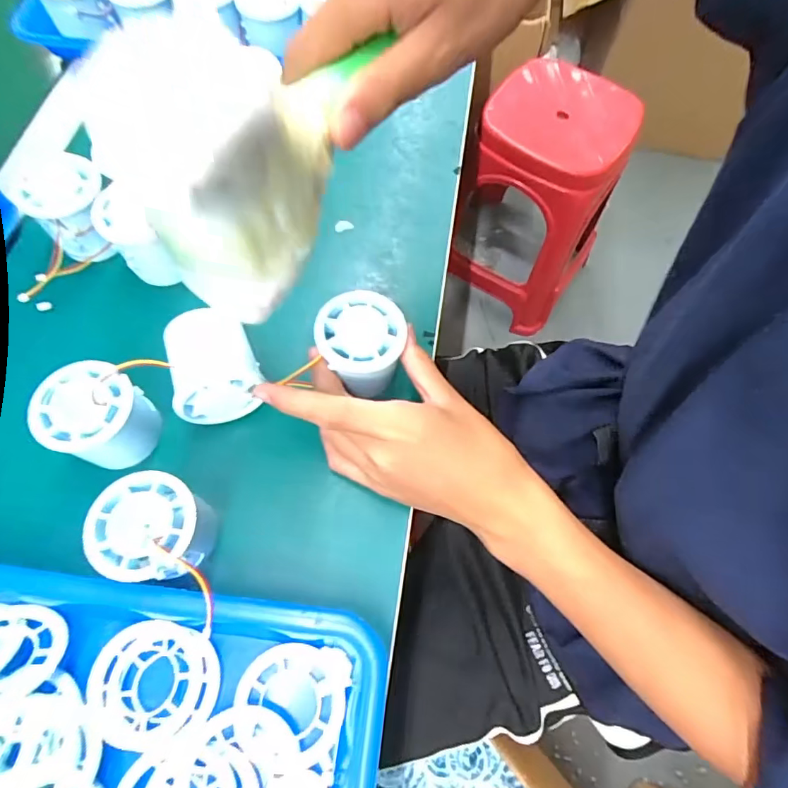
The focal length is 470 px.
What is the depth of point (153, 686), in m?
0.251
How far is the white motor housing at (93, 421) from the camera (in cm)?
29.4
